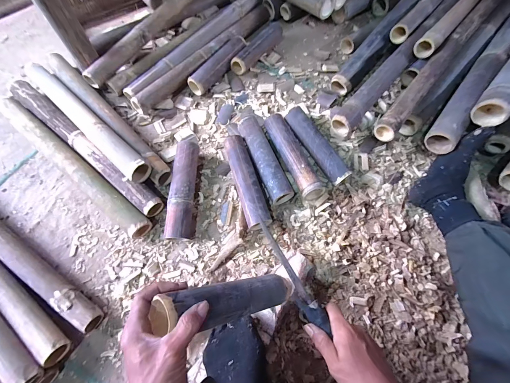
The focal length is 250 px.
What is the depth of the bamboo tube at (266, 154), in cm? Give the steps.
Endpoints: (245, 116), (285, 202)
Physical span ≈ 25.8 cm
Span in pixels = √((285 − 245)² + (202 − 116)²) = 95 px
Distance from the camera = focal length × physical span / span in pixels = 250 × 25.8 / 95 = 67.9 cm
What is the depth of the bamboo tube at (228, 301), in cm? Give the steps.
Endpoints: (149, 318), (291, 292)
Physical span ≈ 23.6 cm
Span in pixels = √((291 − 149)² + (318 − 292)²) = 144 px
Distance from the camera = focal length × physical span / span in pixels = 250 × 23.6 / 144 = 41.0 cm
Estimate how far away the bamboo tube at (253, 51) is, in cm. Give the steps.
Endpoints: (232, 70), (282, 26)
Physical span ≈ 23.6 cm
Span in pixels = √((282 − 232)² + (70 − 26)²) = 67 px
Distance from the camera = focal length × physical span / span in pixels = 250 × 23.6 / 67 = 88.1 cm
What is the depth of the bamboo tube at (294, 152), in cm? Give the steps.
Endpoints: (271, 115), (317, 199)
Physical span ≈ 26.1 cm
Span in pixels = √((317 − 271)² + (199 − 115)²) = 96 px
Distance from the camera = focal length × physical span / span in pixels = 250 × 26.1 / 96 = 68.0 cm
